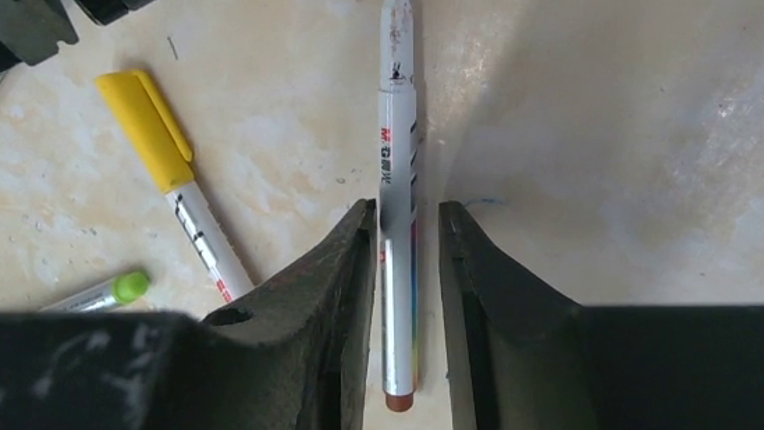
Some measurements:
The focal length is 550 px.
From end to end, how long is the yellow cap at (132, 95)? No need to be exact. approx. 4 cm
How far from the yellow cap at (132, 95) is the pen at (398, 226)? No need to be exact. approx. 9 cm
